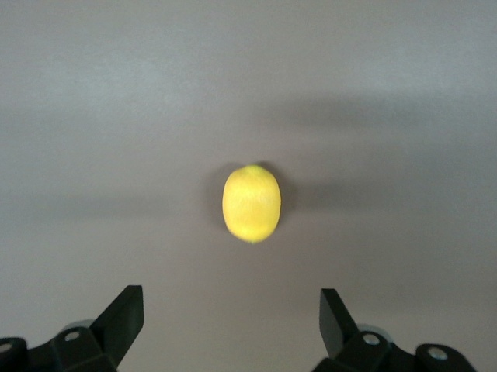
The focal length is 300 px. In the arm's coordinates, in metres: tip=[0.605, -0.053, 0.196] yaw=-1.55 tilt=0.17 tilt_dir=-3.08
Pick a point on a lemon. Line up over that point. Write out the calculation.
Lemon: pixel (251, 195)
Where the gripper would land: (239, 215)
Offset right in the image ≈ 0.012 m
Offset up in the image ≈ 0.021 m
Image right, in the arm's axes = (cos(yaw), sin(yaw)) = (cos(-1.55), sin(-1.55)) = (0.021, -1.000)
Image up, in the arm's axes = (-sin(yaw), cos(yaw)) = (1.000, 0.021)
Move = offset right · image right + offset up · image up = 0.012 · (0.021, -1.000) + 0.021 · (1.000, 0.021) = (0.021, -0.012) m
Goal = tip + move = (0.605, -0.053) + (0.021, -0.012) = (0.626, -0.065) m
Length of the move = √(0.021² + (-0.012)²) = 0.024 m
Lined up already (within 0.02 m)? 0.024 ≥ 0.02, so no
